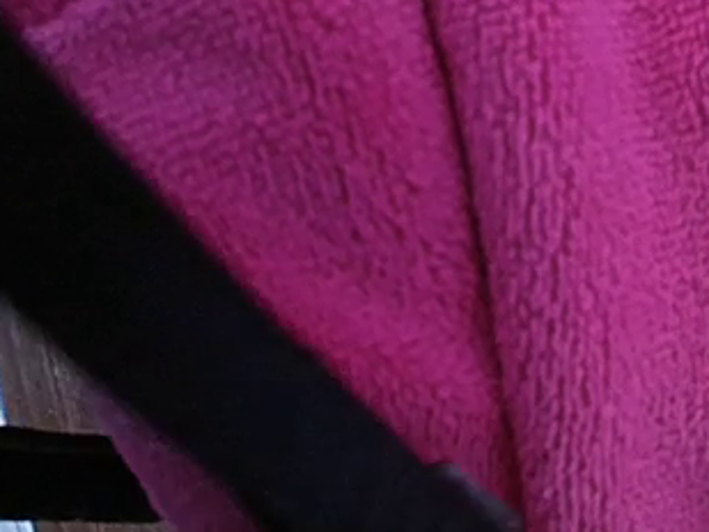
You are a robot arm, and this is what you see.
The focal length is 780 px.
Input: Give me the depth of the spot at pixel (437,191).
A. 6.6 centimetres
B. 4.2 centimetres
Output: A.
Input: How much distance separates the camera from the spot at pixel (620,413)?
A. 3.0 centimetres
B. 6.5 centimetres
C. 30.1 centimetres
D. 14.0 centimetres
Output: B.
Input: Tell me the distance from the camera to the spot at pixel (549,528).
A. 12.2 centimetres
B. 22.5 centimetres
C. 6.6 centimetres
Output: C.
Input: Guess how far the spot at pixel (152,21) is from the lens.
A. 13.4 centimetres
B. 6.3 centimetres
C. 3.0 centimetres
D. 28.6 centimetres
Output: B.
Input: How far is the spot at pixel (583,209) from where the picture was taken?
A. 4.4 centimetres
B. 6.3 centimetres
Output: B.
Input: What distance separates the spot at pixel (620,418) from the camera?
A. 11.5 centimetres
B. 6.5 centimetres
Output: B.
